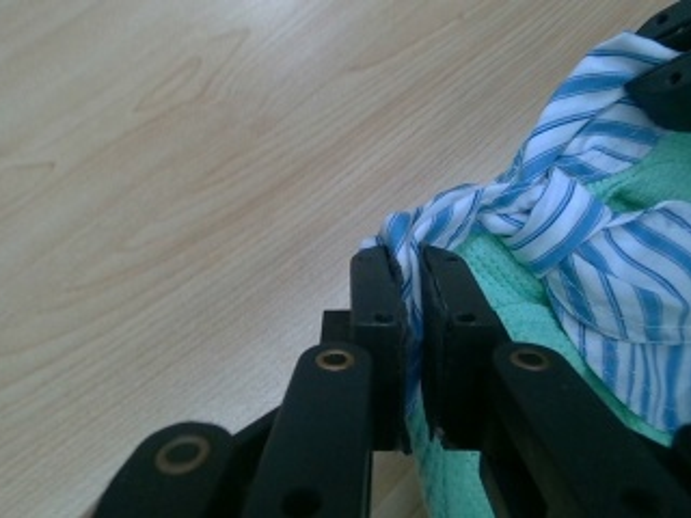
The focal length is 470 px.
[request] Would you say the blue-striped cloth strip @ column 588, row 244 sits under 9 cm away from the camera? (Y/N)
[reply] N
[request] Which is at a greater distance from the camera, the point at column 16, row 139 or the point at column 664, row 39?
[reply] point at column 16, row 139
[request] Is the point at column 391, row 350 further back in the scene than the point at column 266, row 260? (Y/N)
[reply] N
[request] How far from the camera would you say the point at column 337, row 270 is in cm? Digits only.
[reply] 16.4
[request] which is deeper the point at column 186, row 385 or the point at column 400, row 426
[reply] point at column 186, row 385
